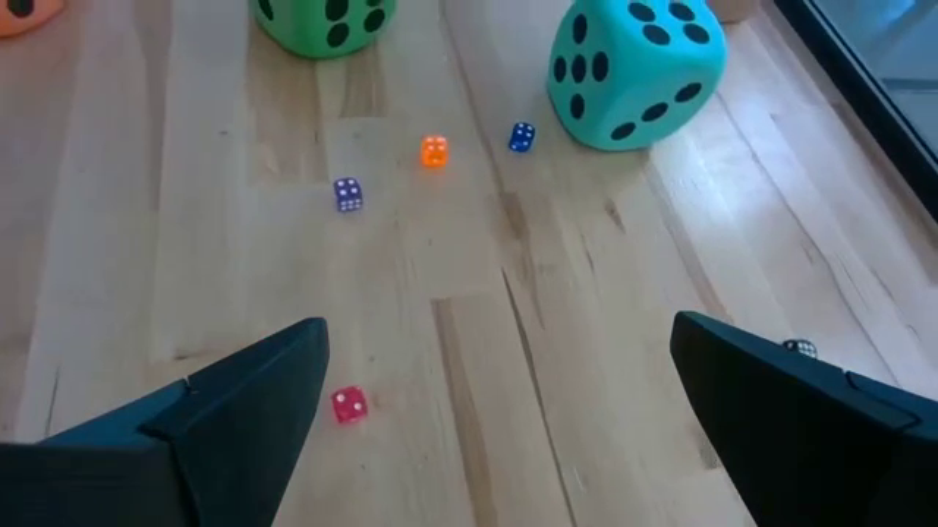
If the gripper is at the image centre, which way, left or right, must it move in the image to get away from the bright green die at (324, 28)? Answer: Right.
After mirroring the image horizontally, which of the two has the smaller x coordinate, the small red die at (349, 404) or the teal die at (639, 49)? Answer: The teal die.
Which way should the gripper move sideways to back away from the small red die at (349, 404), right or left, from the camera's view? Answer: Right.
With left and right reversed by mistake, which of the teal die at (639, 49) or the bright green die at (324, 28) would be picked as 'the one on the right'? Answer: The bright green die.
